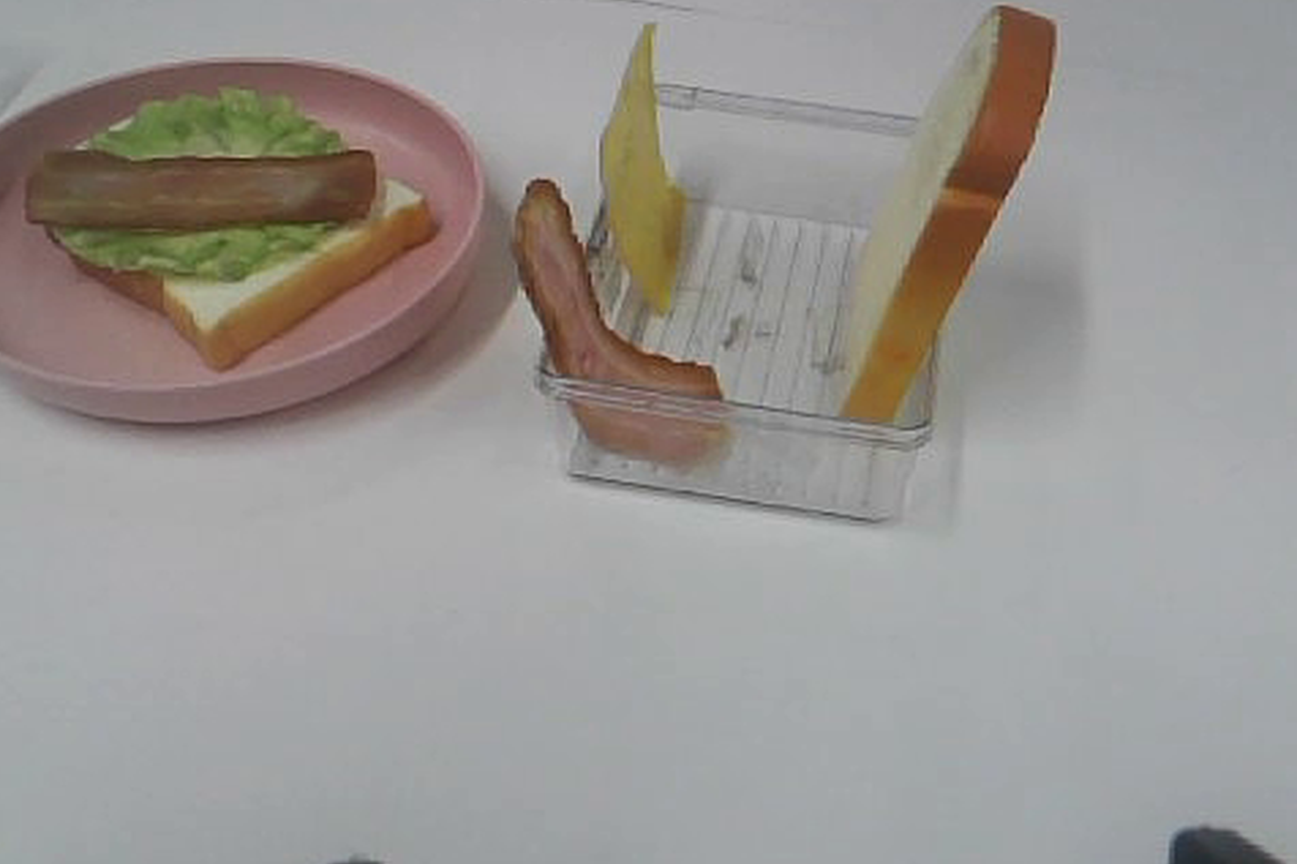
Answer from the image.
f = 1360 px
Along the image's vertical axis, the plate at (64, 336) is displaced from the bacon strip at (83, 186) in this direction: down.
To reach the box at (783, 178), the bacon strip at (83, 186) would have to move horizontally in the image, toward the right.
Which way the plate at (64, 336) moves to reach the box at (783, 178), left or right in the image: right.
